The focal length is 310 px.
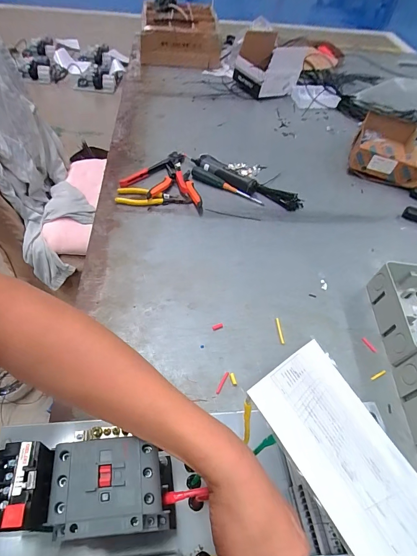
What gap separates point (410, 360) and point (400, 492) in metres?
0.191

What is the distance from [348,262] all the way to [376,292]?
10.0 cm

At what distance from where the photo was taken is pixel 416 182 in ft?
2.821

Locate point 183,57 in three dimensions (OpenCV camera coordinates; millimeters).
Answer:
(-104, -765, 1234)

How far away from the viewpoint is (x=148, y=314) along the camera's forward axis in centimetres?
49.8

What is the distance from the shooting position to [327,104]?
115.6cm

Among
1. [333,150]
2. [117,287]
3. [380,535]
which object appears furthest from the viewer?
[333,150]

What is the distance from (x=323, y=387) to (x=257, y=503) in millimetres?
210

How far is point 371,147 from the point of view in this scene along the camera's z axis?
2.777 feet

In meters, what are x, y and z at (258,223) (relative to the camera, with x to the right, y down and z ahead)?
(0.101, -0.106, 0.706)

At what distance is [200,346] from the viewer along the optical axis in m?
0.474

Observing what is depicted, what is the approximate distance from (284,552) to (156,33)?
1401 millimetres

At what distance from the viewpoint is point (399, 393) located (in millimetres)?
472

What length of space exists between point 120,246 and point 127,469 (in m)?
0.428

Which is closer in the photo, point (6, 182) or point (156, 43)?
point (6, 182)

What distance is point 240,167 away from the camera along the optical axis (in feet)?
2.733

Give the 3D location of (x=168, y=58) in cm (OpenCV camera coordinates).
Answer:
(-15.8, -75.5, 121.8)

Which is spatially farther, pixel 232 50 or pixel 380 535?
pixel 232 50

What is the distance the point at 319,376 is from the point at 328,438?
0.309 ft

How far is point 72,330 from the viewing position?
236mm

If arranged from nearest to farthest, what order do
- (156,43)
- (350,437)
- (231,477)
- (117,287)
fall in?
(231,477) < (350,437) < (117,287) < (156,43)

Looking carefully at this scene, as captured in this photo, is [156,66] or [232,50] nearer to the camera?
[156,66]

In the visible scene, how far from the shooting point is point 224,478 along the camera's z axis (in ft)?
0.711
